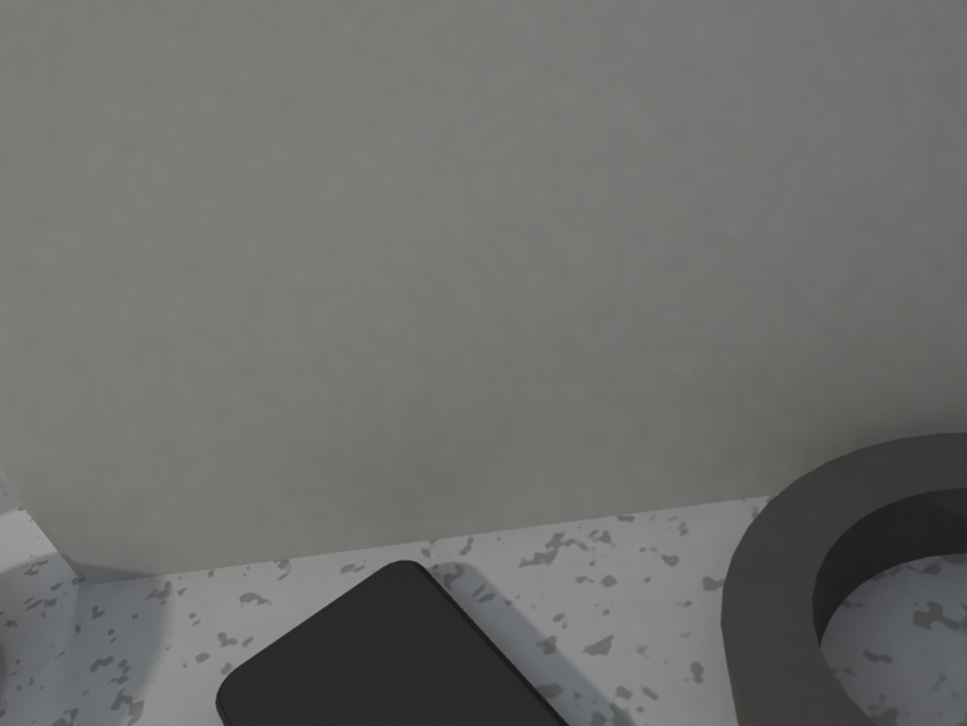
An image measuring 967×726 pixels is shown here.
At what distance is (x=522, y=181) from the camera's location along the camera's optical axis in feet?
0.685

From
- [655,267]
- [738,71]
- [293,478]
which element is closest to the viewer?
[738,71]

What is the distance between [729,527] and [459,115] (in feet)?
0.459

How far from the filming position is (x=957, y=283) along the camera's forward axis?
216 millimetres

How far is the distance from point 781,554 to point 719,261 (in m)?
0.072

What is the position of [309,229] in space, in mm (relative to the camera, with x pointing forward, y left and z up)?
(221, 43, 33)

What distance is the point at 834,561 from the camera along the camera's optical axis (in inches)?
8.49

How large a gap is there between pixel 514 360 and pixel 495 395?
0.044ft

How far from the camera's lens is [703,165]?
20.3 centimetres

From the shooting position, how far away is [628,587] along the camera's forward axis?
24.8 cm

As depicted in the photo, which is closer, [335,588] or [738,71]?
[738,71]

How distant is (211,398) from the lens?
25.6 cm

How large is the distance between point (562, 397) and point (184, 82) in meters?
0.124

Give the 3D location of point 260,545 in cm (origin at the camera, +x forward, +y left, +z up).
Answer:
(29.2, 7.4, -6.0)

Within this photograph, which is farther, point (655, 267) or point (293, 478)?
point (293, 478)

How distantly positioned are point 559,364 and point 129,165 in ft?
0.390

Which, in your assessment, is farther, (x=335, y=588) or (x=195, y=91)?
(x=335, y=588)

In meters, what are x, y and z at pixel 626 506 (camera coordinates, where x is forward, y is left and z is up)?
(0.269, -0.043, -0.043)

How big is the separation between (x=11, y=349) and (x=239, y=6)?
0.409 feet

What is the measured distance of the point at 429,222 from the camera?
217 millimetres

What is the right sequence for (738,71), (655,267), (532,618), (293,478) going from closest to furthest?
(738,71), (655,267), (532,618), (293,478)

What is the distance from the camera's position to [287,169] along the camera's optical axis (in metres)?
0.212

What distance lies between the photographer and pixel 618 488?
265 millimetres
